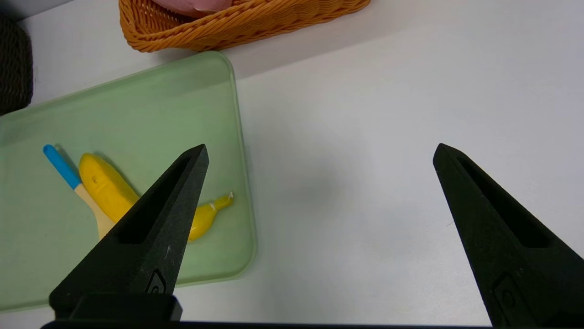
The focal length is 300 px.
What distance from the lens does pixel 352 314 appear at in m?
0.286

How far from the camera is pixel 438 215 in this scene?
0.285 metres

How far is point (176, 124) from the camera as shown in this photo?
1.207 feet

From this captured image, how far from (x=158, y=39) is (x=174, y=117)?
10.6cm

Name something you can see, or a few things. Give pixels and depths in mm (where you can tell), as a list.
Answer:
- spoon (64, 167): 375 mm
- banana (103, 185): 334 mm
- orange basket (237, 27)

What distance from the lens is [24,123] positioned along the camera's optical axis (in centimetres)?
42.8

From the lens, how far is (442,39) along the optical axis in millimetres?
315

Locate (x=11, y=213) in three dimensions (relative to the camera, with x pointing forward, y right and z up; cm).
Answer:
(40.4, -39.0, -6.5)

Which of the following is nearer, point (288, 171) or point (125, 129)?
point (288, 171)

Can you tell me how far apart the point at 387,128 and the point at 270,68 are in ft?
0.504

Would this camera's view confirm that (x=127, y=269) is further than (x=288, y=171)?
No

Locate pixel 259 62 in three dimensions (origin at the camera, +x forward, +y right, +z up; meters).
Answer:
(0.360, -0.042, 0.126)

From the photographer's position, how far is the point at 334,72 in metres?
0.336

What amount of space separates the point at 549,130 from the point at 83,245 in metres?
0.530

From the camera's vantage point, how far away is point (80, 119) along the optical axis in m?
0.405

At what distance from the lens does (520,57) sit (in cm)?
29.4

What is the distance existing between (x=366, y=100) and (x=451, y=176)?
23.2 centimetres
